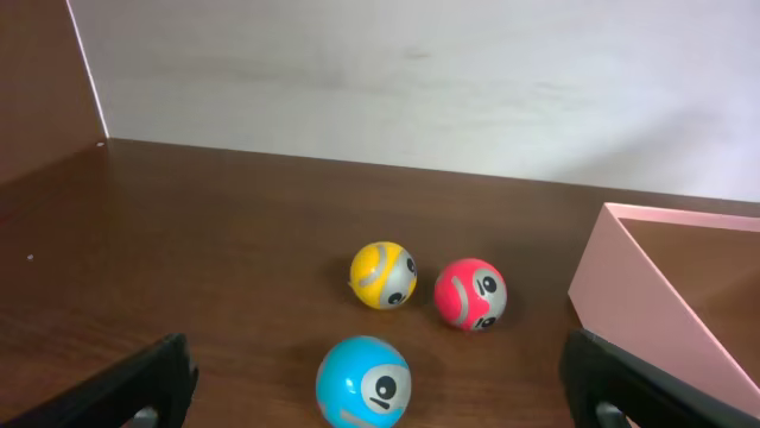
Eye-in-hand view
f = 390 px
Relative to the end effector, the blue ball at (362,375) falls on the left.
With respect to the gripper tips, the lateral displacement of the yellow ball at (384,268) is 0.002 m right.
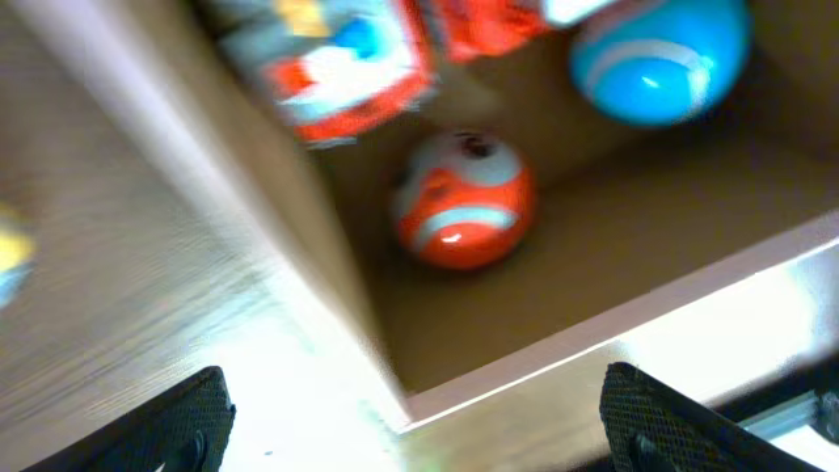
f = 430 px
Relative to the end effector, the blue ball at (660,51) falls on the right.
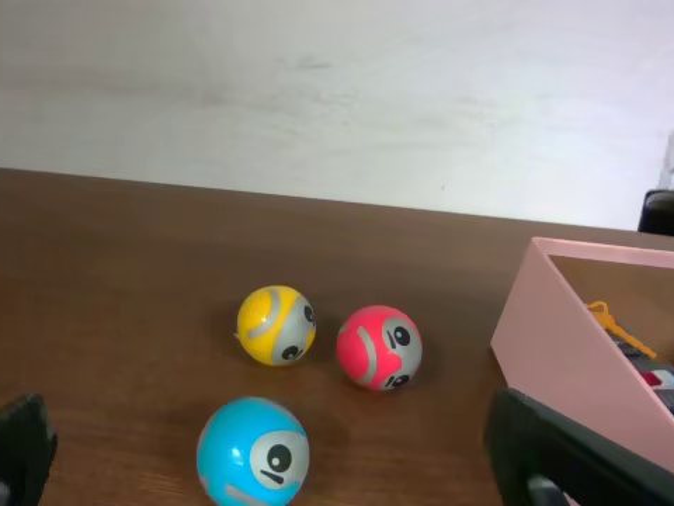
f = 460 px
Relative to the end effector, the blue ball at (252,443) falls on the left.
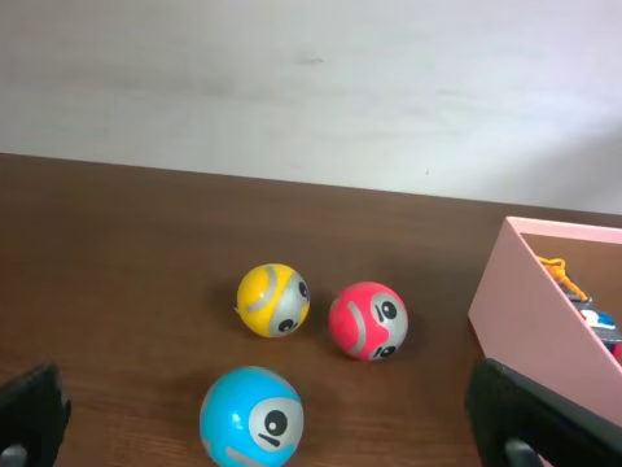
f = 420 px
Relative to the end effector, the blue ball at (250,409) falls on the left.
